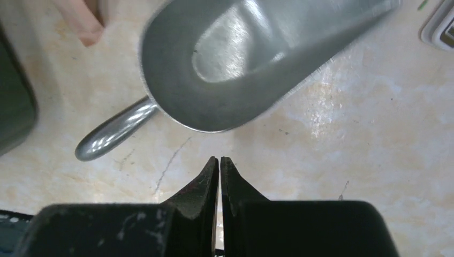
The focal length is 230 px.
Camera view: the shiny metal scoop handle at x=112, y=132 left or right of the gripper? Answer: left
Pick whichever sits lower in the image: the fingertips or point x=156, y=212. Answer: Point x=156, y=212
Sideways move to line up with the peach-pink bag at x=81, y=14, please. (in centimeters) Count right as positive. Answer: -9.5
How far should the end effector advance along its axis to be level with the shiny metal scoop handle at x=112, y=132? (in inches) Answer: 1.0
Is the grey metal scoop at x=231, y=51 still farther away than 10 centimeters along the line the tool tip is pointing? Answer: Nope
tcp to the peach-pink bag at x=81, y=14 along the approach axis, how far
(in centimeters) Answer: 8.0
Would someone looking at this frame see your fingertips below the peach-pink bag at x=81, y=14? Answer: Yep
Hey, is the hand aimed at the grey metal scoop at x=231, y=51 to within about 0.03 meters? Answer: Nope
